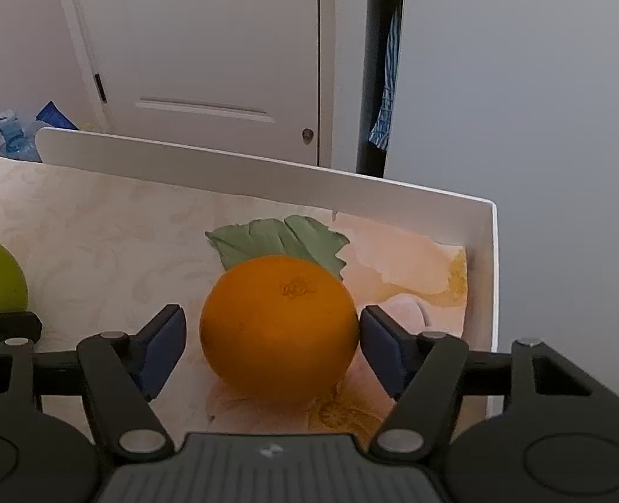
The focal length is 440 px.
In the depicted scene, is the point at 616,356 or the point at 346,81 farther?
the point at 616,356

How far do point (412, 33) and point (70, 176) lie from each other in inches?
8.70

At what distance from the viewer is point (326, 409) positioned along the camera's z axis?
0.17 m

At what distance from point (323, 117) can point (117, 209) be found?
103.3 cm

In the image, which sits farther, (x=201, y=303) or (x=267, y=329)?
(x=201, y=303)

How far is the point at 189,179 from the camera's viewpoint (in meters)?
0.23

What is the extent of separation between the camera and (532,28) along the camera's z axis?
0.19 meters

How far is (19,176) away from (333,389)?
246 millimetres

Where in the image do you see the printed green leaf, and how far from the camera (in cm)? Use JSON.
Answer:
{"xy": [282, 239], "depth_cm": 21.3}

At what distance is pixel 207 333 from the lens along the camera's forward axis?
13.2 cm

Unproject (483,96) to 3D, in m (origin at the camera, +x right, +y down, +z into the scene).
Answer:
(0.101, -0.086, 0.225)

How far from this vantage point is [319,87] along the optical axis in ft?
3.67

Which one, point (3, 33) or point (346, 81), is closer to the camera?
point (346, 81)

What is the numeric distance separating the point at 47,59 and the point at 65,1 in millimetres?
193

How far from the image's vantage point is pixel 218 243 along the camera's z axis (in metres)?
0.22

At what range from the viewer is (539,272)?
0.32 metres

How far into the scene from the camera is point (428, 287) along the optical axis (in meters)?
0.19

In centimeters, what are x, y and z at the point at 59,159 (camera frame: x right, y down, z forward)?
(-15.9, -5.7, 24.4)
